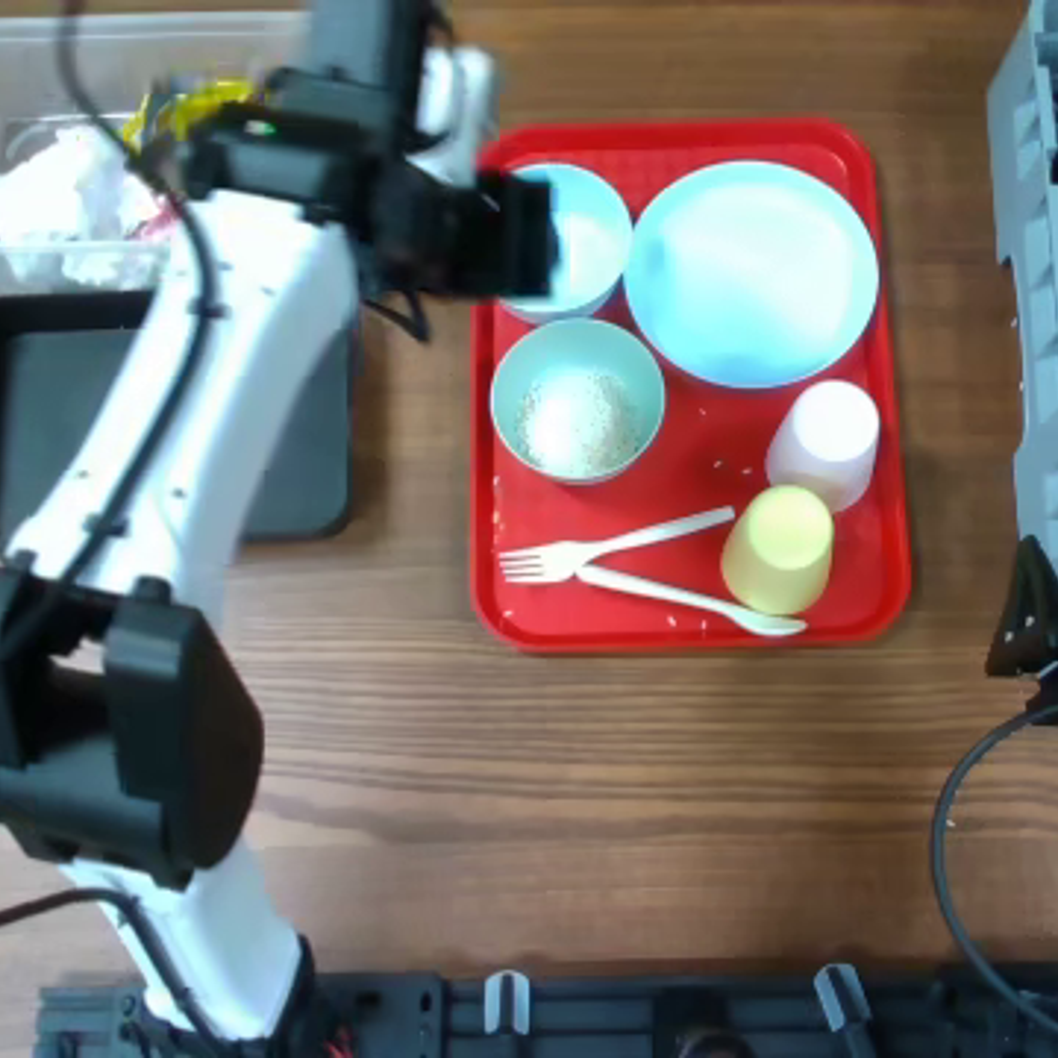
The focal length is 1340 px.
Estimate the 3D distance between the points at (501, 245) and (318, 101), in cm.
13.8
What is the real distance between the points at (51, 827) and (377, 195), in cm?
27.7
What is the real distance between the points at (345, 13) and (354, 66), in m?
0.023
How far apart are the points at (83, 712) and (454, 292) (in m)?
0.324
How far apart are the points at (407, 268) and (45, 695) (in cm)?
28.6
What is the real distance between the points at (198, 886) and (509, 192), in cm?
38.2
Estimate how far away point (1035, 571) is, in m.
0.741
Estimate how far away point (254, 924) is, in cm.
63.8
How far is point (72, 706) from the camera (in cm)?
48.7
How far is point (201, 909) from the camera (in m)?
0.560
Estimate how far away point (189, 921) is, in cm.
55.8
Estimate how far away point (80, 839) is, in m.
0.489
